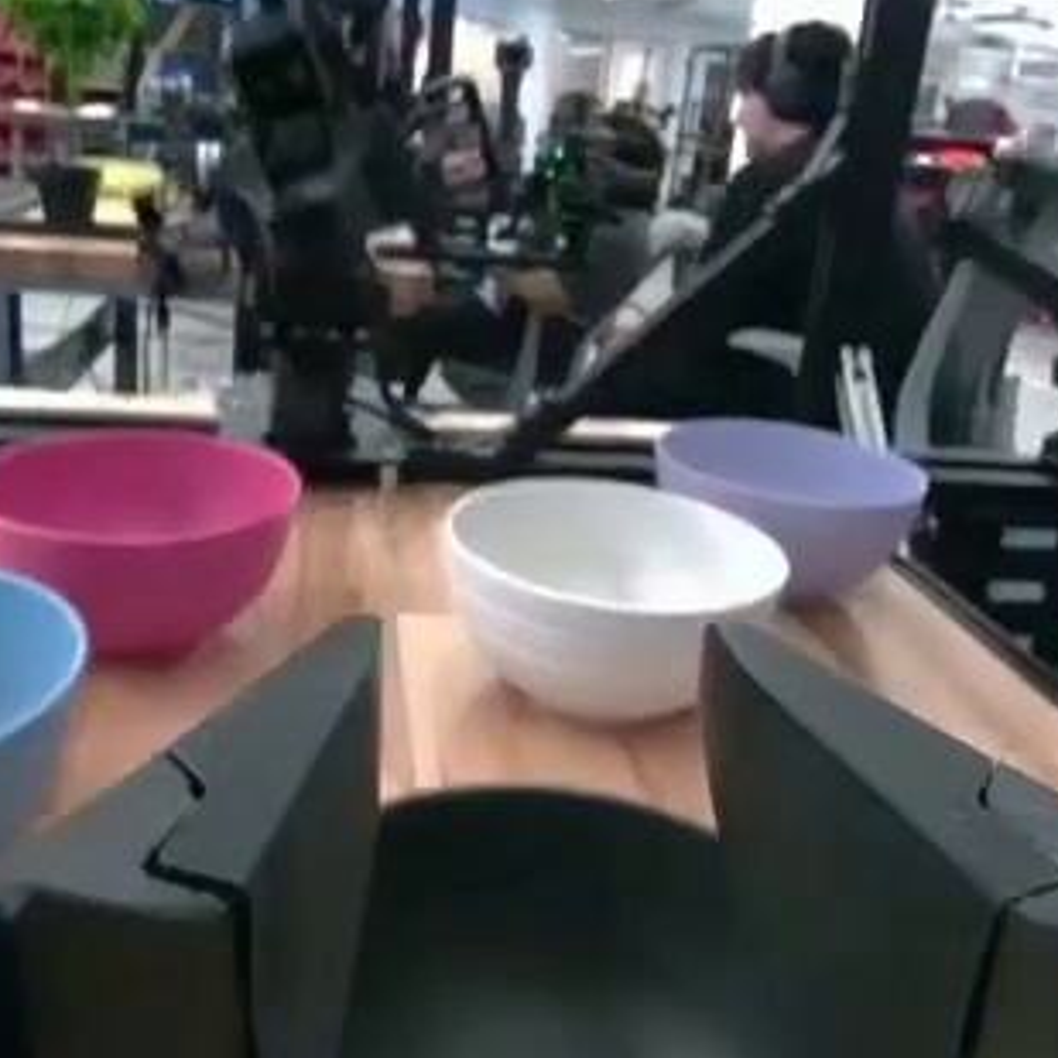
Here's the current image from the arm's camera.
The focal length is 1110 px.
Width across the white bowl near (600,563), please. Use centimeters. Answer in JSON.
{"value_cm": 13.0}
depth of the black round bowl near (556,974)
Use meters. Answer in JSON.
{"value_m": 0.303}
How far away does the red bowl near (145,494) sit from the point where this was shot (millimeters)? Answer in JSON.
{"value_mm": 586}
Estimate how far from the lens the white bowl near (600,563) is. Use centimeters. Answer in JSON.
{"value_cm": 55.8}
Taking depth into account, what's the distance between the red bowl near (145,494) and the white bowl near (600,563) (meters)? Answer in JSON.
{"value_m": 0.241}
